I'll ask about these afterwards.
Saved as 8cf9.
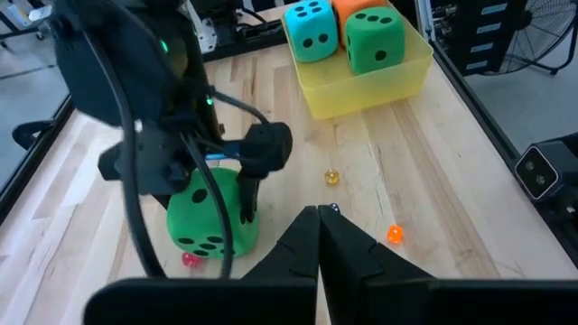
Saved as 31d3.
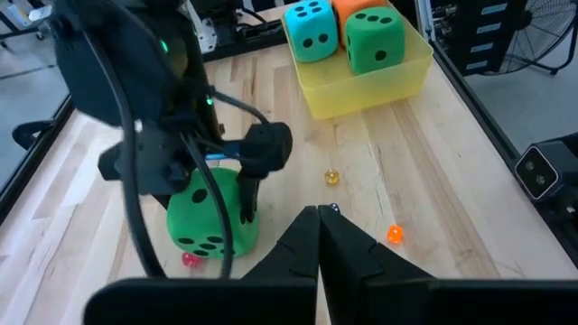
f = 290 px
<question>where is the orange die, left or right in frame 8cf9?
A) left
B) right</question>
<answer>B</answer>
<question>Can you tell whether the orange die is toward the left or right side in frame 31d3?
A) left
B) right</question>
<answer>B</answer>
